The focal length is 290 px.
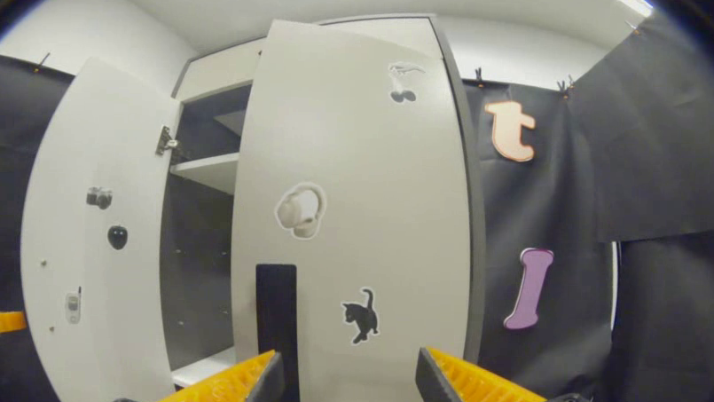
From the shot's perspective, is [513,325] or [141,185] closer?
[141,185]

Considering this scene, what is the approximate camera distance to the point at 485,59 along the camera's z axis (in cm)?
105.3

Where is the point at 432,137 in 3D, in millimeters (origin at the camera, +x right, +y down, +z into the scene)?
(95, -93, 341)

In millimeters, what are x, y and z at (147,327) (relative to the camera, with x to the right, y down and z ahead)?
(-355, 225, 333)

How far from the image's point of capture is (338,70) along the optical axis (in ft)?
1.155

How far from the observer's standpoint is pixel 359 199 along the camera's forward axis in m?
0.307

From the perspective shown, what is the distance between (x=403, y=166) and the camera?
325 mm

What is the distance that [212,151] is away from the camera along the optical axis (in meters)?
0.576

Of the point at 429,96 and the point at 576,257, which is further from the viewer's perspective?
the point at 576,257

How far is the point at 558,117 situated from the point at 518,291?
0.786 meters

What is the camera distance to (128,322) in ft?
0.963

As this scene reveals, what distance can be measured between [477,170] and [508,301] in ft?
2.225

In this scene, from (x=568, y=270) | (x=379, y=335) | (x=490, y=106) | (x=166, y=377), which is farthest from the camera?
(x=490, y=106)

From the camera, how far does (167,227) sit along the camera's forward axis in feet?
1.421

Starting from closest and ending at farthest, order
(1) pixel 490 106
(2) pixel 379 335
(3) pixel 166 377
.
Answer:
(2) pixel 379 335 < (3) pixel 166 377 < (1) pixel 490 106

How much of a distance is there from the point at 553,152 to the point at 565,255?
419 millimetres

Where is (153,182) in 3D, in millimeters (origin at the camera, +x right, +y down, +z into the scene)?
(-353, -53, 401)

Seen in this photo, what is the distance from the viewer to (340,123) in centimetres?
32.8

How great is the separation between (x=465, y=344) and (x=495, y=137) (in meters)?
0.860

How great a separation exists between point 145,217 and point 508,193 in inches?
38.72

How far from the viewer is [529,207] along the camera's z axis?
2.695 ft

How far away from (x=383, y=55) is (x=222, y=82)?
1.013 ft
